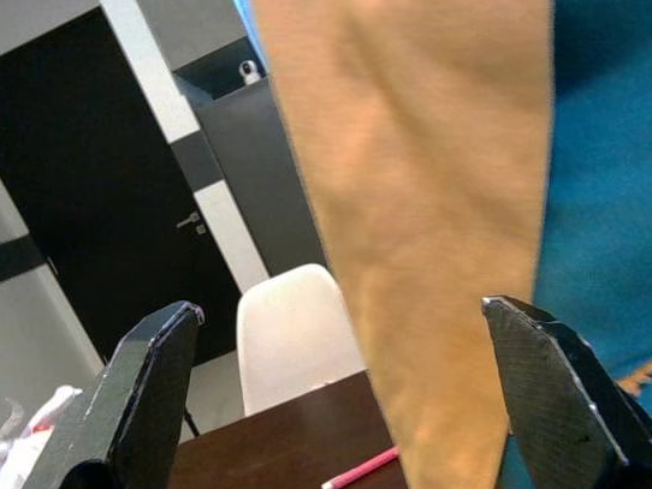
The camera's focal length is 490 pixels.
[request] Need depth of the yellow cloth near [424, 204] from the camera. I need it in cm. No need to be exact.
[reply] 13
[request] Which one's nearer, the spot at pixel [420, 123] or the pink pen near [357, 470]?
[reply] spot at pixel [420, 123]
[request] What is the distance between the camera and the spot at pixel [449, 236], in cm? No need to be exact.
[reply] 13
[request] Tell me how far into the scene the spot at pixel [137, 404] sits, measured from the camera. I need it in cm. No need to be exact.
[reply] 7
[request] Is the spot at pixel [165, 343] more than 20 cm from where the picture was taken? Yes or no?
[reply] No.
